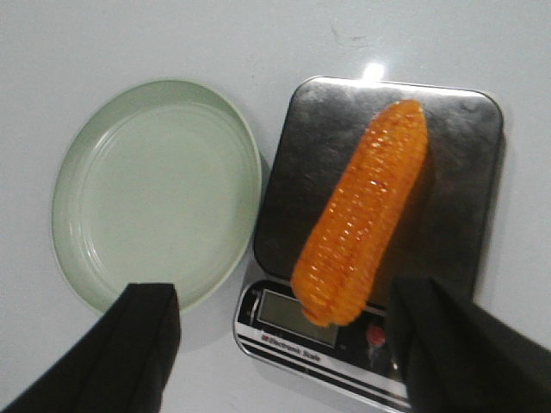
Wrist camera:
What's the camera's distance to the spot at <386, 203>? About 22.8 cm.
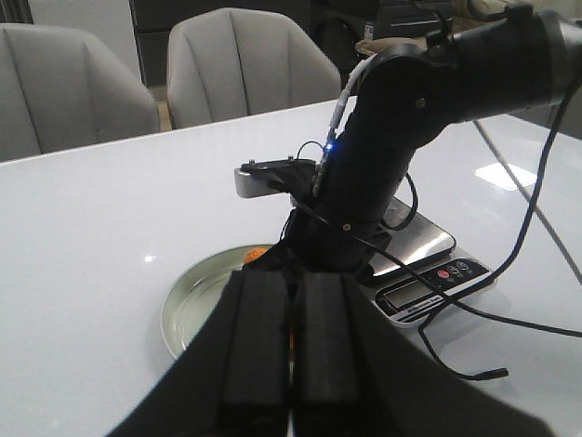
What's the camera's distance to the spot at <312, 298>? About 10.5 cm.
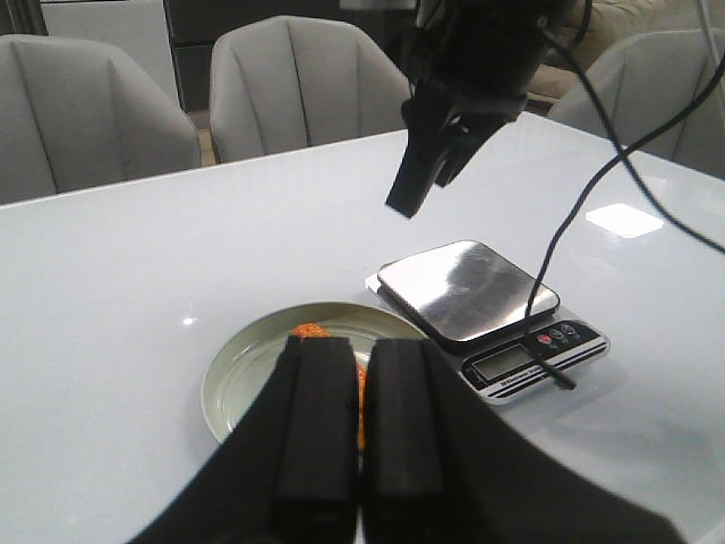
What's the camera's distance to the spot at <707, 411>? About 45.6 cm.
